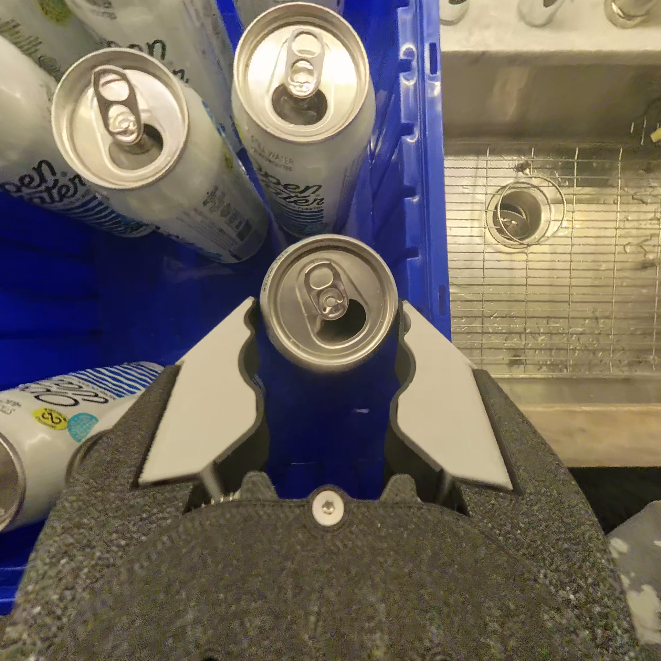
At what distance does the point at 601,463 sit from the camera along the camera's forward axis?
0.343 meters

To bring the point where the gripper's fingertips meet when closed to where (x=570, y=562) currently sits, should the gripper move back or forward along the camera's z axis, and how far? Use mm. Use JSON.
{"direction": "back", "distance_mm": 104}

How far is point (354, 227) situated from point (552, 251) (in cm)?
47.5

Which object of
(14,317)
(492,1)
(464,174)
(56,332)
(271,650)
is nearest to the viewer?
(271,650)

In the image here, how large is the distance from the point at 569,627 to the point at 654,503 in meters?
0.439

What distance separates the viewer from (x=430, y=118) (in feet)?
0.453

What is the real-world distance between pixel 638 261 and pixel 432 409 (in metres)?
0.700

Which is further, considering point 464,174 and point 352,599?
point 464,174

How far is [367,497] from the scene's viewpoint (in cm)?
19.6

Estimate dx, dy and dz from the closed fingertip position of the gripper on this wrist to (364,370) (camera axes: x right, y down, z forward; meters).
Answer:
(0.029, 0.049, 0.087)

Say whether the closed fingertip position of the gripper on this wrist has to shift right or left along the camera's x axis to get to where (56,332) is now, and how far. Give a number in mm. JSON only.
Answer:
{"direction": "left", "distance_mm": 196}

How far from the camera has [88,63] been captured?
0.110 metres

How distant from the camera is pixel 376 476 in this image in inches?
8.69

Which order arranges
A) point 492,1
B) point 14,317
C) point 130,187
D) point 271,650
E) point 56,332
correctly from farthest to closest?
point 492,1 → point 56,332 → point 14,317 → point 130,187 → point 271,650

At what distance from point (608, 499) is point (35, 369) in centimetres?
57.9

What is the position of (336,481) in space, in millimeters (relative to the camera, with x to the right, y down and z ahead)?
(5, 119, 219)

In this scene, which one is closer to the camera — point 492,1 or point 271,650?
point 271,650

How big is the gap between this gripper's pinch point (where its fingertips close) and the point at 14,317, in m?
0.199

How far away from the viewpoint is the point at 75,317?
0.215 m

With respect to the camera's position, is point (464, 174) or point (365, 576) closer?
point (365, 576)

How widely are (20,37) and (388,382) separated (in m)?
0.289

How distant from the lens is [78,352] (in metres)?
0.215

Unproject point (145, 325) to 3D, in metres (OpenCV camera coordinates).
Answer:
(-0.158, -0.004, 0.237)

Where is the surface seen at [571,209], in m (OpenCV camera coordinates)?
(0.437, -0.219, 0.503)

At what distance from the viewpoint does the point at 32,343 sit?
0.599 ft

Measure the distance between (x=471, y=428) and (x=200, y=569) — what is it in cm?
6.5

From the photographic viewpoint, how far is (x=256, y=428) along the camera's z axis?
0.071 m
